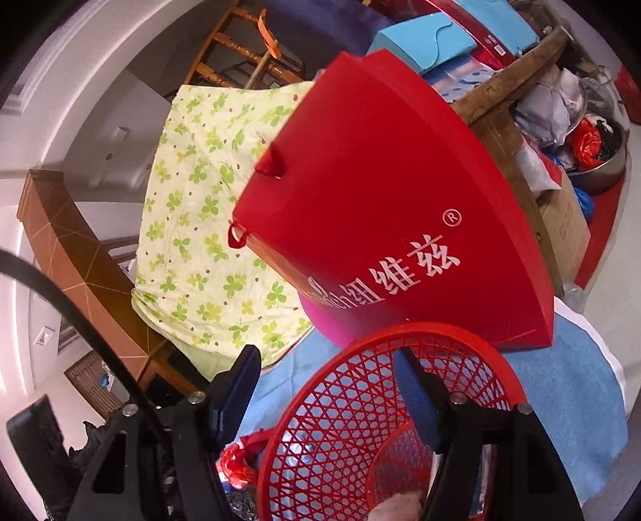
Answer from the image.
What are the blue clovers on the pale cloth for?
The clovers on the pale cloth are green, not blue, and look like a decorative print.

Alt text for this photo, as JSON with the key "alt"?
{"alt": "A red gift bag with white Chinese characters beside a red mesh basket, seen from between two black gripper fingers in a cluttered room"}

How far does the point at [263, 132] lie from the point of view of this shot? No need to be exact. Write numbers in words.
fifty-seven centimetres

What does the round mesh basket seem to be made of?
It seems to be made of plastic.

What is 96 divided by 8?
96 divided by 8 is 12.

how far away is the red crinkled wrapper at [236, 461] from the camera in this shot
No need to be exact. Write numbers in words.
thirty-nine centimetres

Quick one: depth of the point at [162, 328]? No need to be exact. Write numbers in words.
one hundred six centimetres

